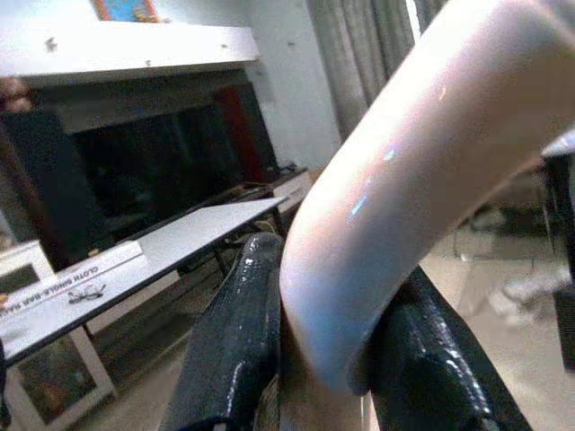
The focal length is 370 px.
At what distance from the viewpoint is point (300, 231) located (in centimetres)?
6.7

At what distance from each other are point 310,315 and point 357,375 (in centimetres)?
1.5

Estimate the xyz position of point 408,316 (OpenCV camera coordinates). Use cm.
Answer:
(2.1, 1.9, 6.3)

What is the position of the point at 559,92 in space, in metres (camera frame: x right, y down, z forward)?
(0.058, -0.025, 0.078)

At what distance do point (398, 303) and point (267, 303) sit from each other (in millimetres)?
24

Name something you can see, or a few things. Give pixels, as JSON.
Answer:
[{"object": "dustpan handle", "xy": [395, 188]}]

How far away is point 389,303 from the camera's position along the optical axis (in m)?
0.065

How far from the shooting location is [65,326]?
3.105ft

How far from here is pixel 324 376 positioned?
68mm

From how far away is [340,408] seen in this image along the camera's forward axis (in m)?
0.071

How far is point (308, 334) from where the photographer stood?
65 millimetres

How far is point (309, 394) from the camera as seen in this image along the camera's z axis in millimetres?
70

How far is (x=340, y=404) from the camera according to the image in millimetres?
71
